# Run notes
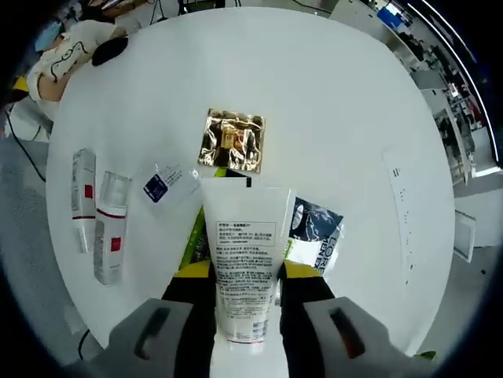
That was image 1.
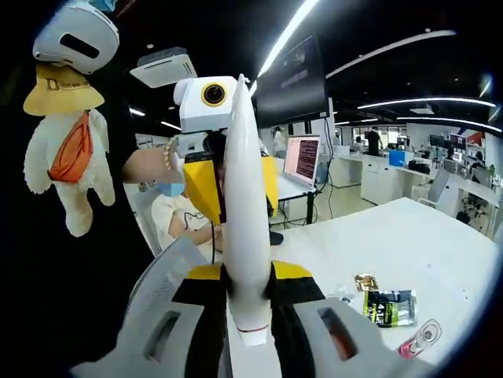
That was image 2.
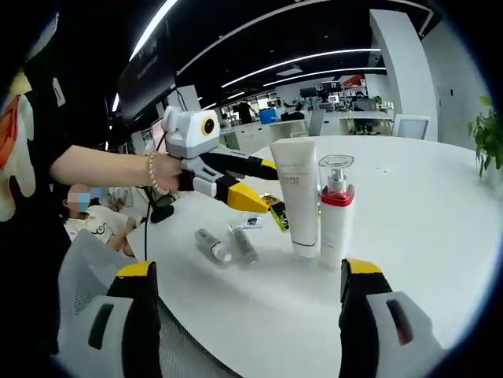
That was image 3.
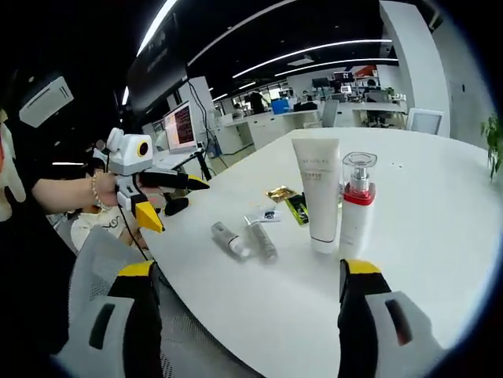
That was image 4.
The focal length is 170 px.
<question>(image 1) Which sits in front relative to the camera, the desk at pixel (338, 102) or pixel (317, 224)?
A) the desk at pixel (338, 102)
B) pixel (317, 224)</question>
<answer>B</answer>
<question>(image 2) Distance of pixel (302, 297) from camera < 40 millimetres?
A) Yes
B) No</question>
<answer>B</answer>
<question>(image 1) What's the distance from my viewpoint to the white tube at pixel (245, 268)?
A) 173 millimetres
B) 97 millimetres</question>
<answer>B</answer>
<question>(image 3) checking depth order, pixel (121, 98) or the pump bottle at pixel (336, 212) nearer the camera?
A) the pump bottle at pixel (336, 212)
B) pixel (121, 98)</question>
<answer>A</answer>
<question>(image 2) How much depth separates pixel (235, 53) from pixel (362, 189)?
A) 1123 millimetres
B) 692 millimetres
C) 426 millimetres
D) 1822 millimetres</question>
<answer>C</answer>
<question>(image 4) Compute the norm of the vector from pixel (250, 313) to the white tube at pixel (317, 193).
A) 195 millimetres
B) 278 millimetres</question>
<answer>A</answer>
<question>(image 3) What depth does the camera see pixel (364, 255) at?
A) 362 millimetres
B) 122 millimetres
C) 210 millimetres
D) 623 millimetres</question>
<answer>C</answer>
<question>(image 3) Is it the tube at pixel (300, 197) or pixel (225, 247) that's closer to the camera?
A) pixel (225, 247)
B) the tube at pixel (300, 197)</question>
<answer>B</answer>
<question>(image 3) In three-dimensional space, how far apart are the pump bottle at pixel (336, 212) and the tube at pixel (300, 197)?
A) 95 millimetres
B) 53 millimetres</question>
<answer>B</answer>
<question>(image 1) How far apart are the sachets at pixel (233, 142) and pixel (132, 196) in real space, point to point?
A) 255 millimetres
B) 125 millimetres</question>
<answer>B</answer>
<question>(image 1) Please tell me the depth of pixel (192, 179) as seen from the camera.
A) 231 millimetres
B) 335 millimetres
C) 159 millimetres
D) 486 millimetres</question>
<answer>C</answer>
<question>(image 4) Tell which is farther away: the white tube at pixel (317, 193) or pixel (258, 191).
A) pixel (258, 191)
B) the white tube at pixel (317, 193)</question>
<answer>A</answer>
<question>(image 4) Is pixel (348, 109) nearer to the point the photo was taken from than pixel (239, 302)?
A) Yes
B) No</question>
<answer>B</answer>
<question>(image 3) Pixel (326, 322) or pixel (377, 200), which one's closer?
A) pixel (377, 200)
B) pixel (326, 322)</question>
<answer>B</answer>
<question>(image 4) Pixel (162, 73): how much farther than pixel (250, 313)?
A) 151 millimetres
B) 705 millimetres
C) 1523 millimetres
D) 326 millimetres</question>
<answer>D</answer>
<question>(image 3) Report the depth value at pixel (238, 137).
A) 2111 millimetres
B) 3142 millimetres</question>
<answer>B</answer>
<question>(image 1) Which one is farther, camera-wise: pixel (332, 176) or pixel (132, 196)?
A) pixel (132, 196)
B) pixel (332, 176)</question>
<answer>B</answer>
